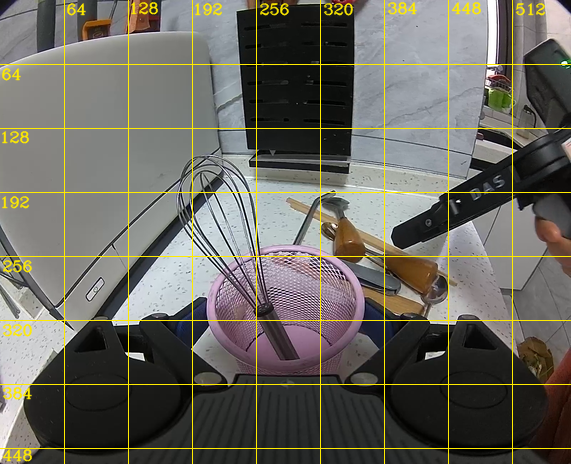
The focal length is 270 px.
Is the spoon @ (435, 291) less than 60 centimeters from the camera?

yes

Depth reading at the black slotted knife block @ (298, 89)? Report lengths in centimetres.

about 33.2 centimeters

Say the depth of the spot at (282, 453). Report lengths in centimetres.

about 3.7 centimeters

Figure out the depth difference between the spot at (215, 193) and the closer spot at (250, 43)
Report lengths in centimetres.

about 14.9 centimeters

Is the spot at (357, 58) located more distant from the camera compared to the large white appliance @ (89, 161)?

yes

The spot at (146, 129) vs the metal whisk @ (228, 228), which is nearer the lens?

the spot at (146, 129)

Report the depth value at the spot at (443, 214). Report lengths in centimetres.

about 14.2 centimeters

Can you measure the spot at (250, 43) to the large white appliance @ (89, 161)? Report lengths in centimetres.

about 26.4 centimeters

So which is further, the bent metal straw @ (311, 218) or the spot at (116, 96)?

the bent metal straw @ (311, 218)

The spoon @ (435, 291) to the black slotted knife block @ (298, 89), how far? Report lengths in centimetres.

about 31.2 centimeters

